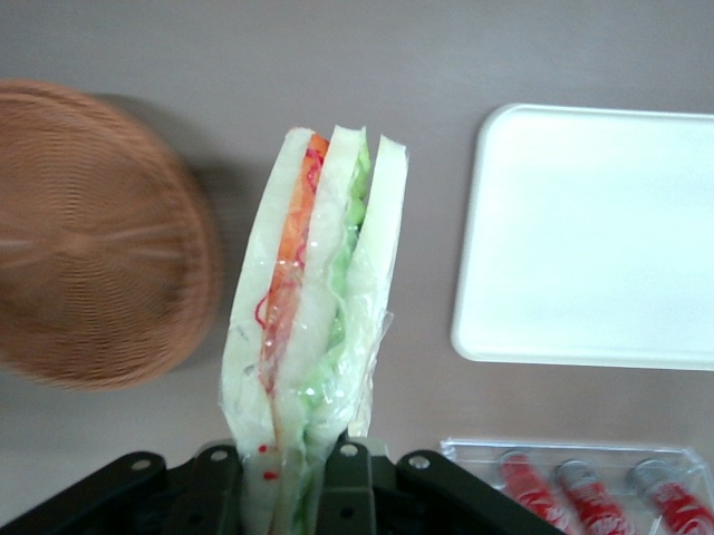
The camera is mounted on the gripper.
Next: the spot at pixel (316, 49) or the spot at pixel (210, 417), which is closer to the camera?
=> The spot at pixel (316, 49)
Which is at less depth: the spot at pixel (341, 314) or the spot at pixel (405, 231)?
=> The spot at pixel (341, 314)
The spot at pixel (98, 67): less than 20 centimeters from camera?
=> No
what depth is the spot at pixel (454, 453) at
Roughly is fine.
=> ~53 centimeters
Camera distance of the spot at pixel (163, 140)? Roughly is fine.
=> ~41 centimeters
I want to know how far the spot at pixel (405, 231) is from the spot at pixel (98, 67). Roughly is fine.
=> ~32 centimeters
Estimate the distance that separates the spot at pixel (210, 417) and the spot at pixel (454, 453). Roughly is fine.
=> ~30 centimeters
